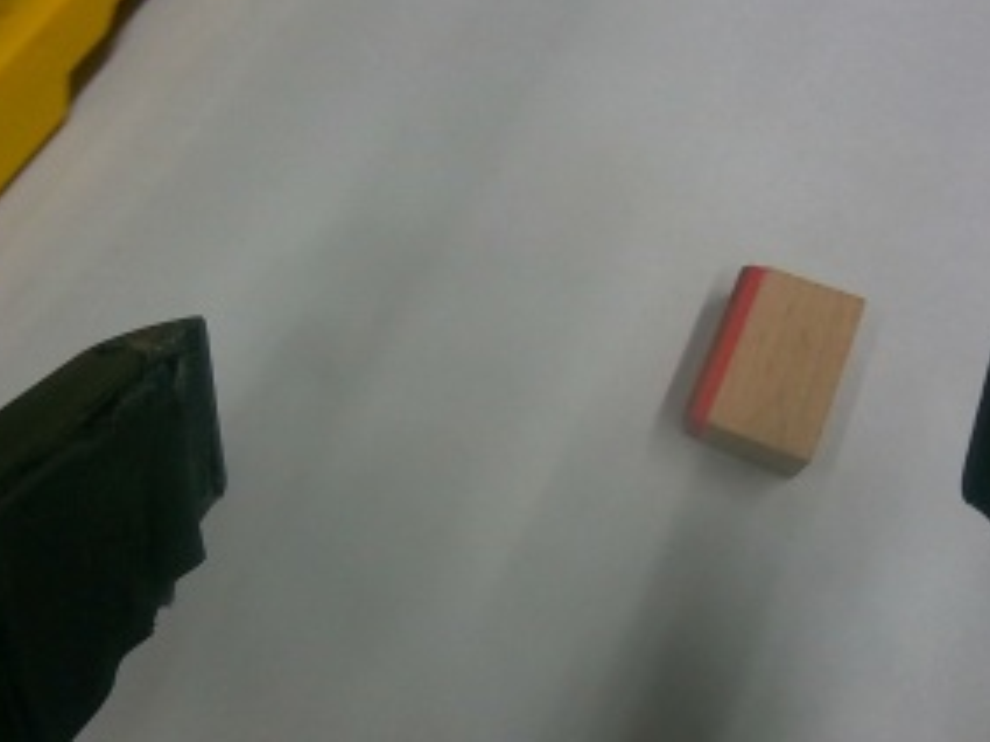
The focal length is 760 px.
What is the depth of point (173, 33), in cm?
21.7
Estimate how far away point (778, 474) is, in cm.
15.2
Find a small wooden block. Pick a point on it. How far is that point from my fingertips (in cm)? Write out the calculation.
Where the fingertips would meet: at (586, 373), depth ≈ 11.4 cm
Small wooden block: at (781, 348), depth ≈ 14.7 cm
Ahead = object depth − fingertip depth = 14.7 − 11.4 = 3.3 cm
Right of the fingertips ≈ 4.1 cm
Down from the fingertips ≈ -0.3 cm
Straight-line distance = √(ahead² + right² + down²) = √(3.3² + 4.1² + (-0.3)²) = 5.3 cm
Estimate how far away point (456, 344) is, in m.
0.17
